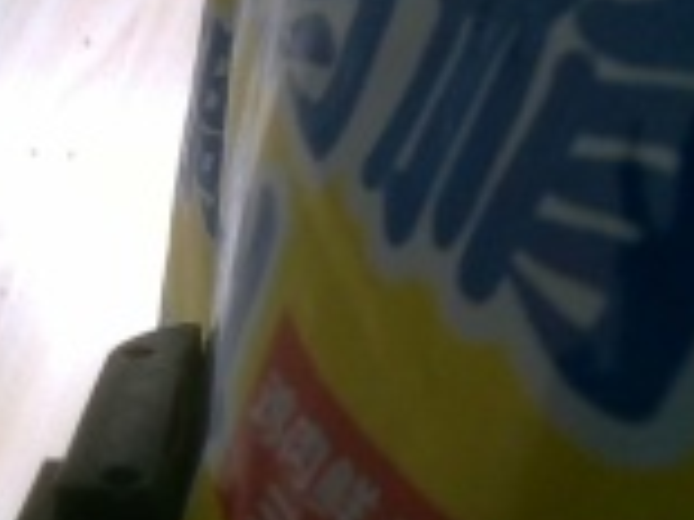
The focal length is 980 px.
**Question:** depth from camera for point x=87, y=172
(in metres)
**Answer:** 0.261 metres

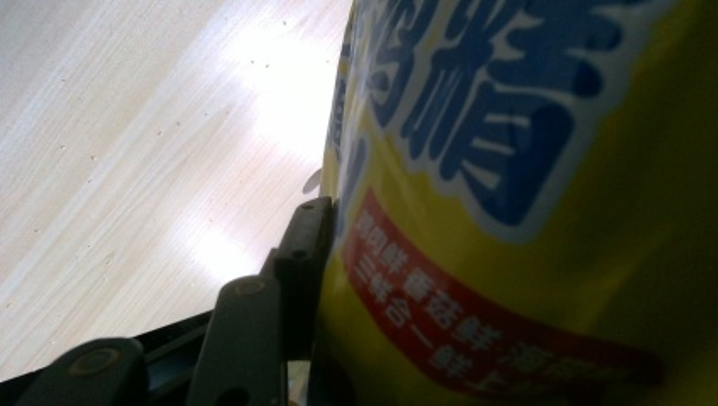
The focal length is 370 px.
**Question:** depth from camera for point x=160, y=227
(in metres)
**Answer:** 0.264 metres

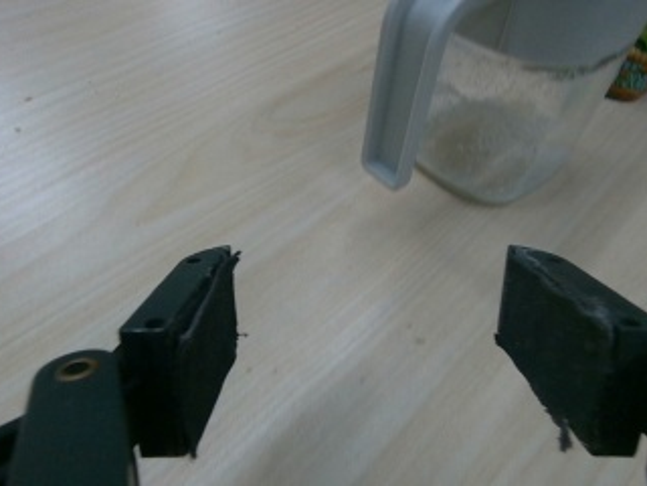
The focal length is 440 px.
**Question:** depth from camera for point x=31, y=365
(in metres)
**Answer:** 0.149 metres

